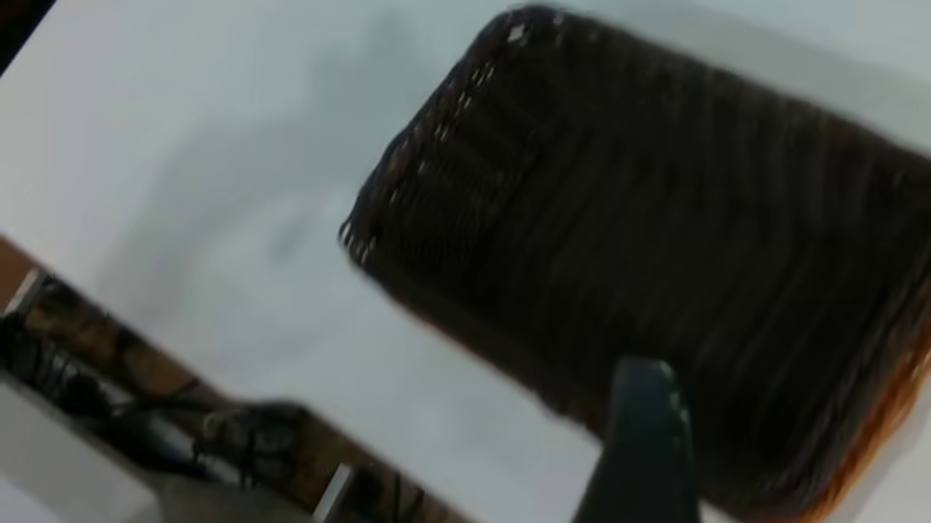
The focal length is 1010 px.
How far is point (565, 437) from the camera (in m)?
0.638
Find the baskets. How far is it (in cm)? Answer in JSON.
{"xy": [667, 242], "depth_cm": 64.0}
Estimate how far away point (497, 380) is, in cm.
66.8
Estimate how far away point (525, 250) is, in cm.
67.0
